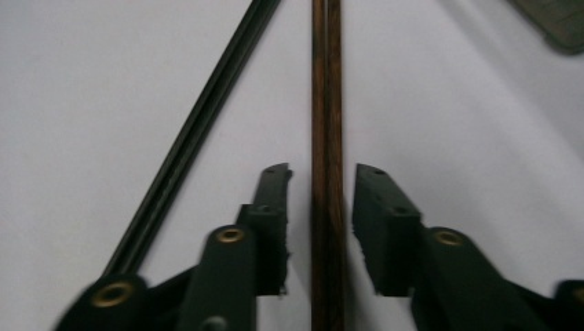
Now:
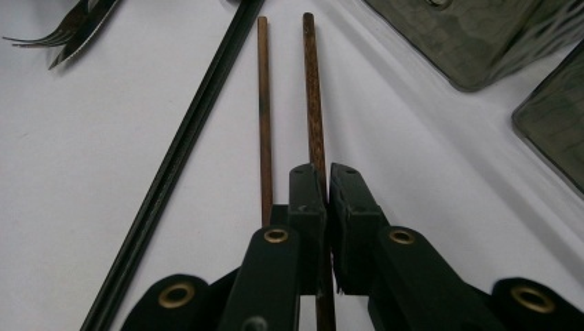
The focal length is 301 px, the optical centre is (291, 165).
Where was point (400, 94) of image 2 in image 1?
[481, 50]
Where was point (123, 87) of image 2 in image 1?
[150, 12]
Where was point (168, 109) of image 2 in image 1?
[203, 43]
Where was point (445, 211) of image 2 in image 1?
[531, 192]
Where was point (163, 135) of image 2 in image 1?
[196, 72]
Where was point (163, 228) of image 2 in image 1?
[194, 178]
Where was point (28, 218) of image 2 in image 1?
[38, 152]
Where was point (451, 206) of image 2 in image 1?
[538, 187]
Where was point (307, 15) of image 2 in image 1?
out of view
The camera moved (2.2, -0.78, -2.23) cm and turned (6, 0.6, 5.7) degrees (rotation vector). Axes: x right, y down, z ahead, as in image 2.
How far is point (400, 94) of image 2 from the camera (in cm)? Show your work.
In image 1: (481, 50)
Lens distortion: small
Without the rotation = (481, 50) rotated by (-6, -0.6, -5.7) degrees = (460, 68)
Parallax in x = 460 - 400 = 60 px
Pixels from centre = 460 - 291 = 169 px
Depth = (focal length * move right - pixels from centre * move ahead) / parallax = (301 * 2.2 - 169 * (-2.23)) / 60 = (662.2 - (-376.87)) / 60 = 1039.07 / 60 = 17.3 cm
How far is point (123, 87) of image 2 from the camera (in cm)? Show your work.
In image 1: (150, 12)
Lens distortion: small
Without the rotation = (150, 12) rotated by (-6, -0.6, -5.7) degrees = (140, 63)
Parallax in y = 63 - 87 = -24 px
Pixels from centre = 63 - 165 = -102 px
Depth = (focal length * move down - pixels from centre * move ahead) / parallax = (301 * (-0.78) - (-102) * (-2.23)) / (-24) = (-234.78 - 227.46) / (-24) = -462.24 / (-24) = 19.3 cm
